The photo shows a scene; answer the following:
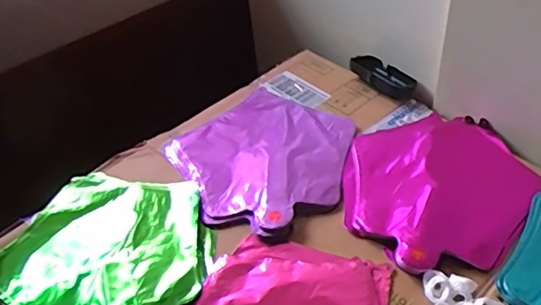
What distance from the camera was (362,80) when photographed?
0.85m

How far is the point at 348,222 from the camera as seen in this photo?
0.63m

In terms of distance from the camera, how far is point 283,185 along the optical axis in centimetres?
66.7

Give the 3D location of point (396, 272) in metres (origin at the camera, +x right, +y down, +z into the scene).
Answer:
(0.139, 0.132, 0.575)

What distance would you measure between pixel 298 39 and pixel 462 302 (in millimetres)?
792

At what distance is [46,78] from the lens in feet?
3.45

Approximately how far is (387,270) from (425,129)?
0.811 feet

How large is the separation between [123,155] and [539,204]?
549mm

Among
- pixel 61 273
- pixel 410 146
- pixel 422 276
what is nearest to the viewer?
pixel 422 276

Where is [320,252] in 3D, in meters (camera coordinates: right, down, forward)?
(0.057, 0.114, 0.602)

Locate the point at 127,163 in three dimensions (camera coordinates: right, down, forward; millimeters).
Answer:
(-194, 16, 750)

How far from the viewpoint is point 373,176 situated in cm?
67.5

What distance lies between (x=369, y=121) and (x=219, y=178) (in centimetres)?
23.2

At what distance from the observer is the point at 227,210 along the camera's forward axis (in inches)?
25.83

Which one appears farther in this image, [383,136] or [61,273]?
[383,136]

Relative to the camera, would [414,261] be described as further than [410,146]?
No

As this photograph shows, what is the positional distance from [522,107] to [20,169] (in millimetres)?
966

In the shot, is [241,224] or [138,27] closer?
[241,224]

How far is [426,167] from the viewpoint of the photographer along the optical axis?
26.46 inches

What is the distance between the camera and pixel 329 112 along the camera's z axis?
2.586 ft

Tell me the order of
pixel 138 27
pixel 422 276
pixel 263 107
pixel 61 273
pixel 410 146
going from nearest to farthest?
pixel 422 276
pixel 61 273
pixel 410 146
pixel 263 107
pixel 138 27

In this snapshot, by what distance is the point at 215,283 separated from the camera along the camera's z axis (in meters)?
0.58

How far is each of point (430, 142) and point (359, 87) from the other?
6.70 inches
